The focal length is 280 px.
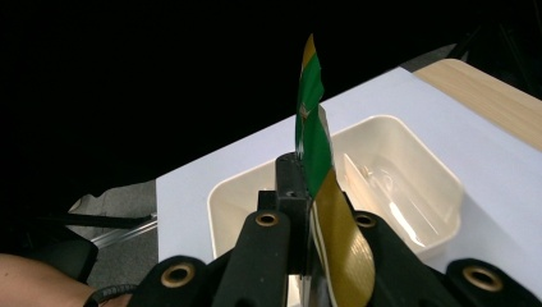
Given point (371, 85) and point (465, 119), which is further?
point (371, 85)

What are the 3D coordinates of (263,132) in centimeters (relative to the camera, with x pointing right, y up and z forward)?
(-1.2, 3.8, 50.8)

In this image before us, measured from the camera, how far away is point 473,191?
32.5 cm

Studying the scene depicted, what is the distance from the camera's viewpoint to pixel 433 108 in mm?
428

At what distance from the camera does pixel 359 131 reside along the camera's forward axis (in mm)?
331

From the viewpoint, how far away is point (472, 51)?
4.089 feet

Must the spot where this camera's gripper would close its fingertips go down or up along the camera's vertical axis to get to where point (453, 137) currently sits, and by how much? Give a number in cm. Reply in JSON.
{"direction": "up", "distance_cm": 2.8}

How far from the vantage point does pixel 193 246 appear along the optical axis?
395 millimetres

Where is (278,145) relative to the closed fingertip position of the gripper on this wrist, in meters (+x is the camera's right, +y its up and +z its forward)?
(0.004, 0.020, 0.366)

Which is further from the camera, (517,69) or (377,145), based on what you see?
(517,69)

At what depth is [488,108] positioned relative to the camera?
42.4 centimetres

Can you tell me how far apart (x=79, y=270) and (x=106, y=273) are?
0.98 meters

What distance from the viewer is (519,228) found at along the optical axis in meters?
0.29

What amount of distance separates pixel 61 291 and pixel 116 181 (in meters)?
1.13

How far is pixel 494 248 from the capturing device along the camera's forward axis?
0.28 m

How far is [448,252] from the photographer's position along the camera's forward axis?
29.1 cm

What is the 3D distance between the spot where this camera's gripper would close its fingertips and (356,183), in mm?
253

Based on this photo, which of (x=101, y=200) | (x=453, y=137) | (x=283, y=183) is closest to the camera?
(x=283, y=183)

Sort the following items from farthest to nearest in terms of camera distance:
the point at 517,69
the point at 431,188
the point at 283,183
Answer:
the point at 517,69
the point at 431,188
the point at 283,183

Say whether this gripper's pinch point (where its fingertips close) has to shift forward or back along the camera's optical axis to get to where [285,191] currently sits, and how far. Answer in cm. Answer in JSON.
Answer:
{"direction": "back", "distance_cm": 2.8}

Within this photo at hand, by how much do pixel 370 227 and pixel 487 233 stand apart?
30.7 centimetres

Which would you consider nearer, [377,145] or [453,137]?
[377,145]

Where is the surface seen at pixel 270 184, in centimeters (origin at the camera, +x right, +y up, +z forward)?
(0.0, -4.0, 34.9)

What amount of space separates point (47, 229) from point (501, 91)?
155.7 cm

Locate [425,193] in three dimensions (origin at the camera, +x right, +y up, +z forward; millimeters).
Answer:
(174, -46, 311)

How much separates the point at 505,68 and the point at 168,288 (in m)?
1.53

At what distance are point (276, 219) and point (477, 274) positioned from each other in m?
0.04
